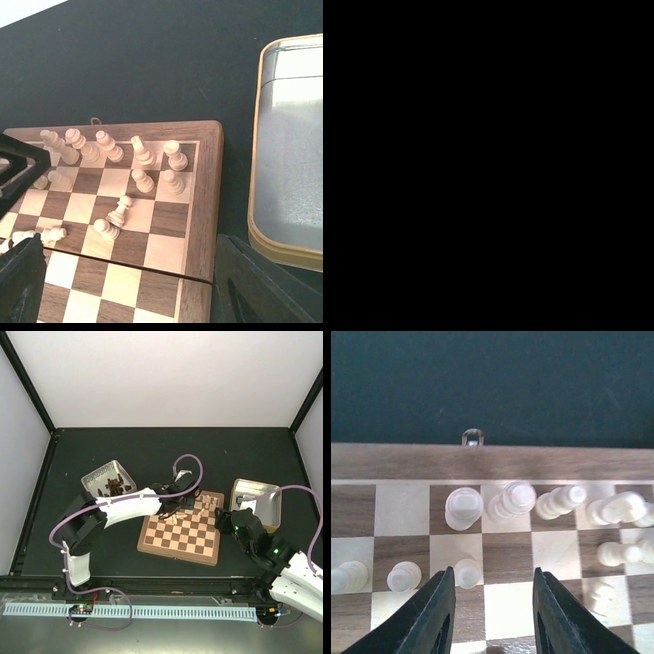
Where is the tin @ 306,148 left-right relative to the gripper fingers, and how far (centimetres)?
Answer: 15.8 cm right.
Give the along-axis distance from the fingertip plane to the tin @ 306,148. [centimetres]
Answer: 15.1 cm.
